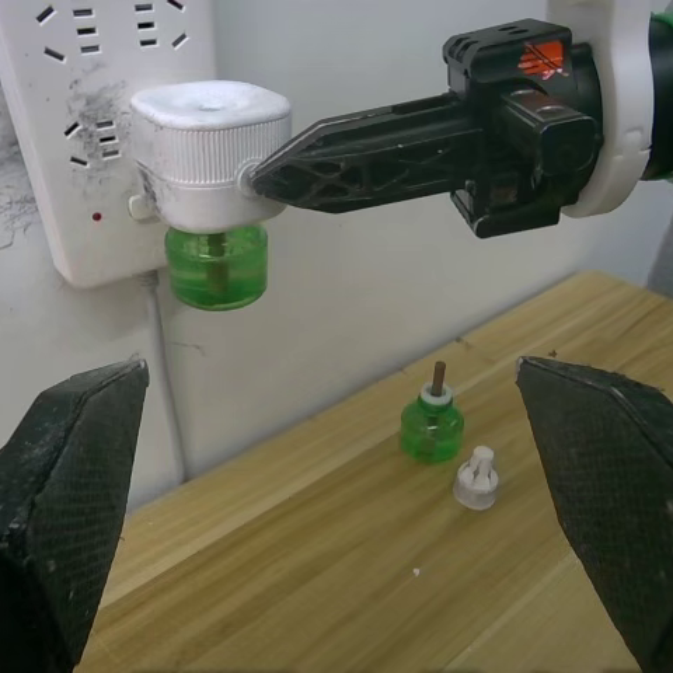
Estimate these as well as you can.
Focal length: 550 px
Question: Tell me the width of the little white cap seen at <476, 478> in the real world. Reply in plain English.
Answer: 2.7 cm

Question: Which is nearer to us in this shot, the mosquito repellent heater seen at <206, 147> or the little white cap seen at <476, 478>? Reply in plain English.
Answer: The mosquito repellent heater is closer.

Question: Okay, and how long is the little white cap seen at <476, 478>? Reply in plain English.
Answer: It measures roughly 4.0 cm.

